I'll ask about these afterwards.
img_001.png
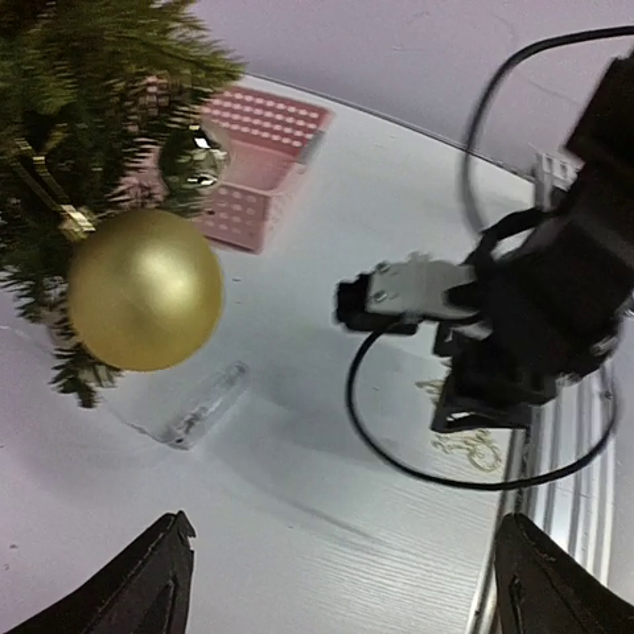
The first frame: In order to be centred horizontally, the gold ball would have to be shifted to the right.
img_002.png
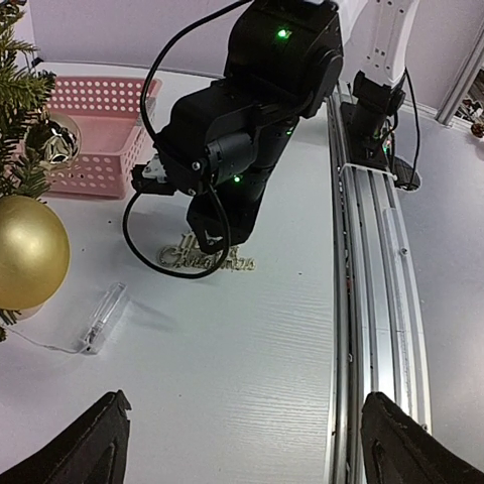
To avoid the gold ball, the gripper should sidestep right.
